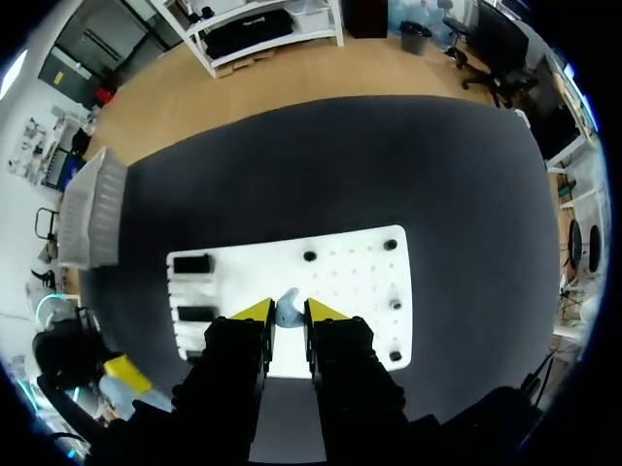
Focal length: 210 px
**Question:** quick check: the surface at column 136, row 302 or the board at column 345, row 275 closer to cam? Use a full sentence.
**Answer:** Looking at the surface at column 136, row 302 and the board at column 345, row 275, the camera sits closer to the board at column 345, row 275.

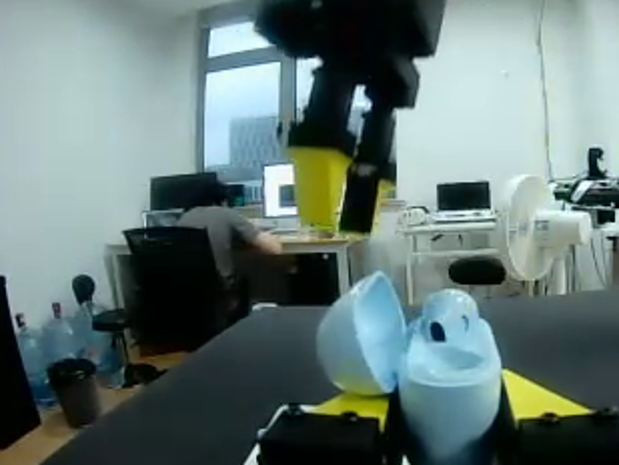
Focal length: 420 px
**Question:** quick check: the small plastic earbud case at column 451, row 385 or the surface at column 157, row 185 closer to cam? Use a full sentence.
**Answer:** Looking at the small plastic earbud case at column 451, row 385 and the surface at column 157, row 185, the camera sits closer to the small plastic earbud case at column 451, row 385.

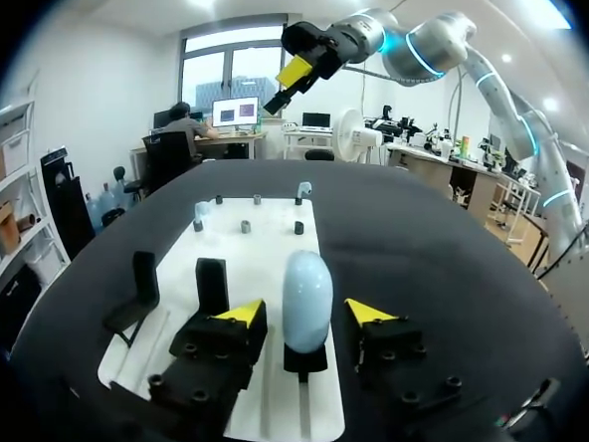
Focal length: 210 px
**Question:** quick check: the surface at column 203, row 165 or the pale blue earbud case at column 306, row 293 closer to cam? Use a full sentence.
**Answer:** Looking at the surface at column 203, row 165 and the pale blue earbud case at column 306, row 293, the camera sits closer to the pale blue earbud case at column 306, row 293.

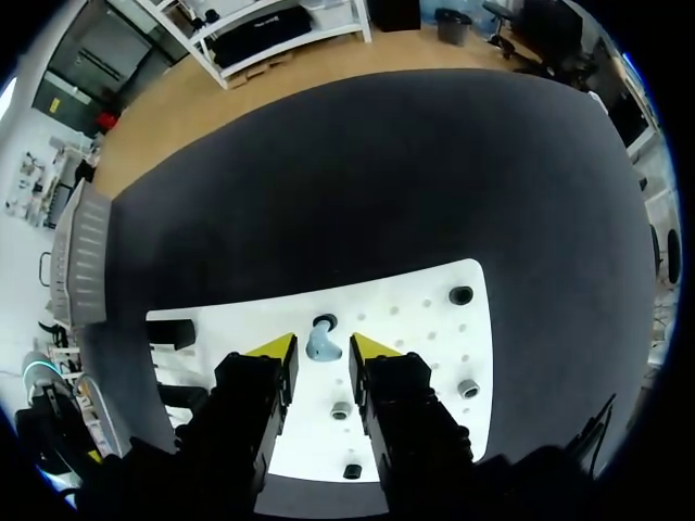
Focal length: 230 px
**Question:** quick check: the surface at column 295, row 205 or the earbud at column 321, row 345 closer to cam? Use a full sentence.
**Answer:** Looking at the surface at column 295, row 205 and the earbud at column 321, row 345, the camera sits closer to the earbud at column 321, row 345.

